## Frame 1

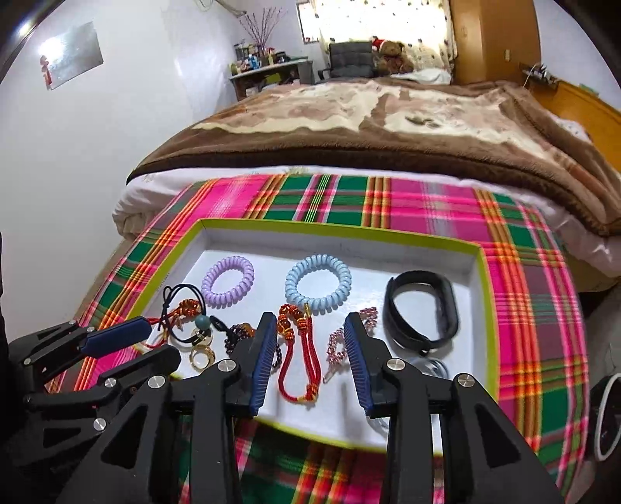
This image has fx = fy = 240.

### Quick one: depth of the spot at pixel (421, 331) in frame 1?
The spot at pixel (421, 331) in frame 1 is at a depth of 153 mm.

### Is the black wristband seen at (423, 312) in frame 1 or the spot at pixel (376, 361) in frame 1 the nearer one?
Of the two, the black wristband seen at (423, 312) in frame 1 and the spot at pixel (376, 361) in frame 1, the one nearest the camera is the spot at pixel (376, 361) in frame 1.

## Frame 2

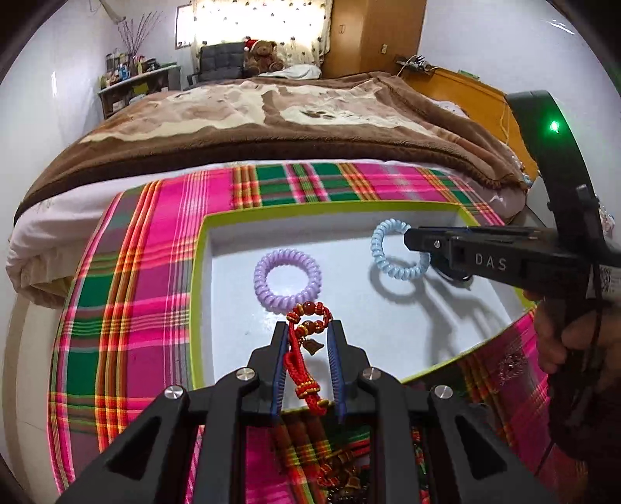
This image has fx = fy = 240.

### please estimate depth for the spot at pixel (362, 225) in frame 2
The spot at pixel (362, 225) in frame 2 sits 223 mm from the camera.

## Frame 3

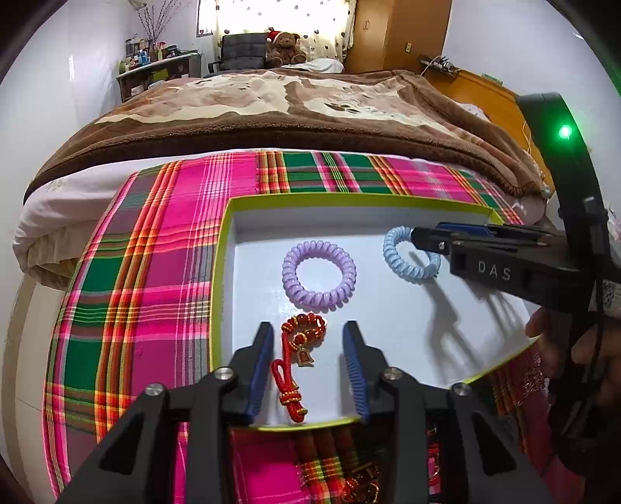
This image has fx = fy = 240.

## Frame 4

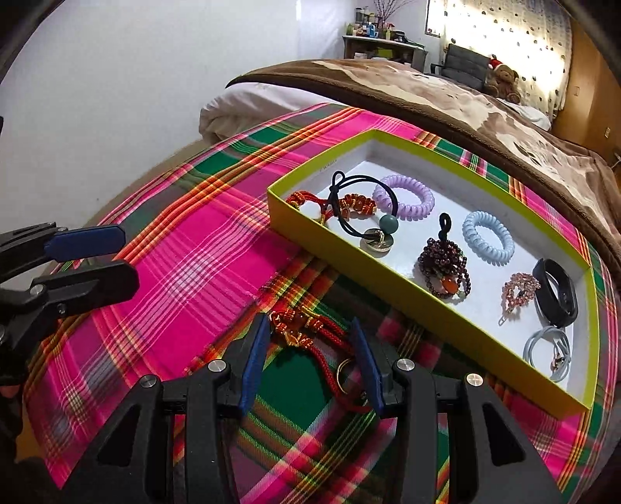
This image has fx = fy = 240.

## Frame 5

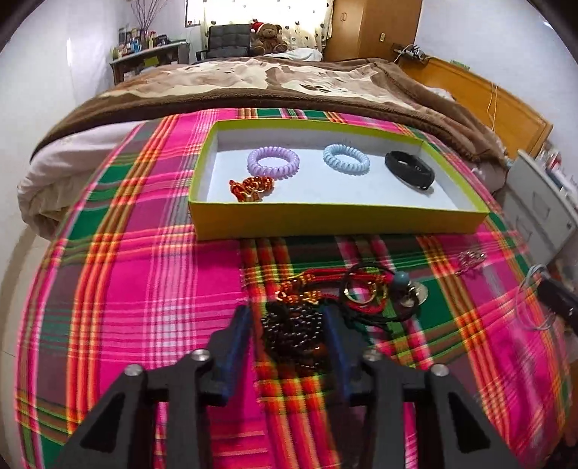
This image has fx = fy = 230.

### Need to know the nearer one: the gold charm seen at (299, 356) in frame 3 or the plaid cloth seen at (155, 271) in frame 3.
Comparing the gold charm seen at (299, 356) in frame 3 with the plaid cloth seen at (155, 271) in frame 3, the nearer to the camera is the gold charm.

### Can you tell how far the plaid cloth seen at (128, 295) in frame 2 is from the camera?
The distance between the lens and the plaid cloth seen at (128, 295) in frame 2 is 158 mm.

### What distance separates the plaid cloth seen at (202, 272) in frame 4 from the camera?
From the look of it, the plaid cloth seen at (202, 272) in frame 4 is 146 mm from the camera.

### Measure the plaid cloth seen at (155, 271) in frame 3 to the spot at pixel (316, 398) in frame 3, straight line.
Measured point to point, the plaid cloth seen at (155, 271) in frame 3 and the spot at pixel (316, 398) in frame 3 are 144 mm apart.

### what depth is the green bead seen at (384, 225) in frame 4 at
The distance between the lens and the green bead seen at (384, 225) in frame 4 is 152 mm.

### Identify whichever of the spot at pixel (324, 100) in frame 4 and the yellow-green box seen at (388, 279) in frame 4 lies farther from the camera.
Between the yellow-green box seen at (388, 279) in frame 4 and the spot at pixel (324, 100) in frame 4, the one that lies farther from the camera is the spot at pixel (324, 100) in frame 4.

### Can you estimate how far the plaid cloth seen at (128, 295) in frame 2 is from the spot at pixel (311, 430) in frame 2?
The spot at pixel (311, 430) in frame 2 and the plaid cloth seen at (128, 295) in frame 2 are 173 mm apart.

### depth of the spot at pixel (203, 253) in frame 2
The distance from the camera to the spot at pixel (203, 253) in frame 2 comes out to 165 mm.

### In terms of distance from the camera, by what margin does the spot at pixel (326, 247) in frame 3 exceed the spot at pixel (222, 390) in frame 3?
How much farther the spot at pixel (326, 247) in frame 3 is than the spot at pixel (222, 390) in frame 3 from the camera: 105 mm.

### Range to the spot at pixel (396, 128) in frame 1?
The spot at pixel (396, 128) in frame 1 lies at roughly 572 mm from the camera.

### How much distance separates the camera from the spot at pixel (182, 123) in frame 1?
Relative to the camera, the spot at pixel (182, 123) in frame 1 sits at a depth of 1412 mm.

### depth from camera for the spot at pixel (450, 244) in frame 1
From where the picture was taken, the spot at pixel (450, 244) in frame 1 is about 165 mm away.

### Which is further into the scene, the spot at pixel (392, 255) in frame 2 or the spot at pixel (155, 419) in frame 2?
Of the spot at pixel (392, 255) in frame 2 and the spot at pixel (155, 419) in frame 2, the one sitting further away is the spot at pixel (392, 255) in frame 2.

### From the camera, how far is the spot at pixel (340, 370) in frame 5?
The distance from the camera to the spot at pixel (340, 370) in frame 5 is 72 mm.

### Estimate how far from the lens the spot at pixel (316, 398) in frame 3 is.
Seen from the camera, the spot at pixel (316, 398) in frame 3 lies at a depth of 115 mm.

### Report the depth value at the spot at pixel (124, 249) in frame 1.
From the lens, the spot at pixel (124, 249) in frame 1 is about 1082 mm away.

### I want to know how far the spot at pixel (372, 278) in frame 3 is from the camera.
From the lens, the spot at pixel (372, 278) in frame 3 is about 169 mm away.

